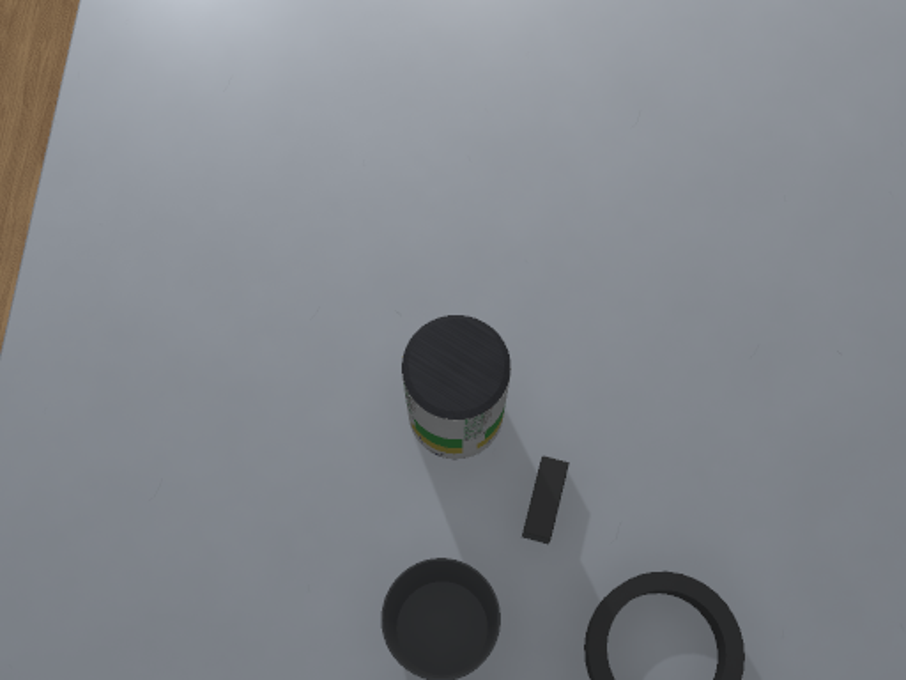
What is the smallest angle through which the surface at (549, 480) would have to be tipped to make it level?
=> 0 deg
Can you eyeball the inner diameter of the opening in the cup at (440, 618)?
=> 2.7 inches
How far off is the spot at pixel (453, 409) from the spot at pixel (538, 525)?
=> 5.0 inches
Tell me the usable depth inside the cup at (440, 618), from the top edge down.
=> 3.3 inches
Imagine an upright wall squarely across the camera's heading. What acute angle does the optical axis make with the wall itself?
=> 18 deg
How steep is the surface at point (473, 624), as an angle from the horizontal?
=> 0 deg
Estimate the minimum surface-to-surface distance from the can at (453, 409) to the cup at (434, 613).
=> 3.1 inches
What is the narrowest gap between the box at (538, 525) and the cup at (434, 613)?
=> 1.9 inches
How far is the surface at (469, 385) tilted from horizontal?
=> 0 deg
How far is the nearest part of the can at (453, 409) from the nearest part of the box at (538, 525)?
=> 1.4 inches
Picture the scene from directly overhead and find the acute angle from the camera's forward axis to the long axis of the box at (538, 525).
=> 15 deg
